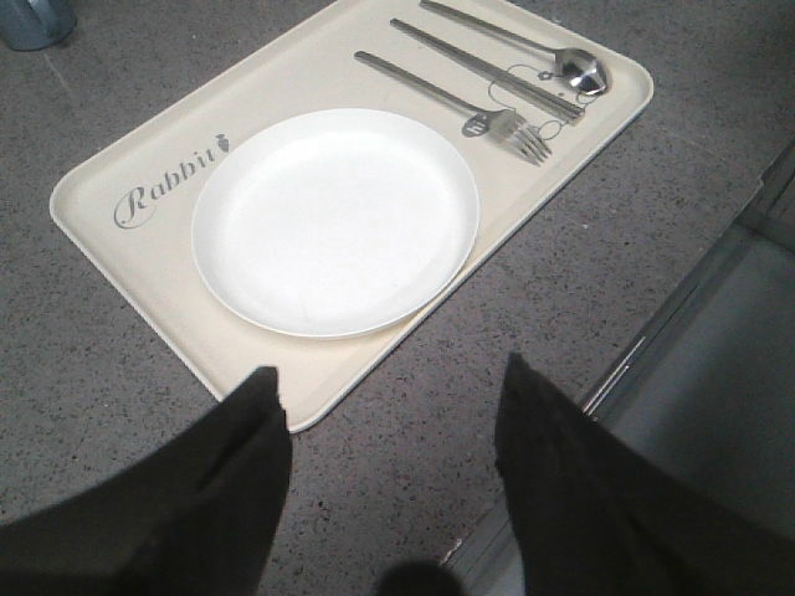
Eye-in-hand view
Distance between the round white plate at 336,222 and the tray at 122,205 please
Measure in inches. It's about 6.1 inches.
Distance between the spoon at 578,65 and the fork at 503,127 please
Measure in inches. It's about 3.2 inches.
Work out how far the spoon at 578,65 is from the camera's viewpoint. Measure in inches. Approximately 18.2 inches.
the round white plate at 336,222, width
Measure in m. roughly 0.182 metres
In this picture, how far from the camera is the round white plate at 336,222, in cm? I'd say 40.3 centimetres.
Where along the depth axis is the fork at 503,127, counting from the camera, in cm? Roughly 44.3 centimetres.
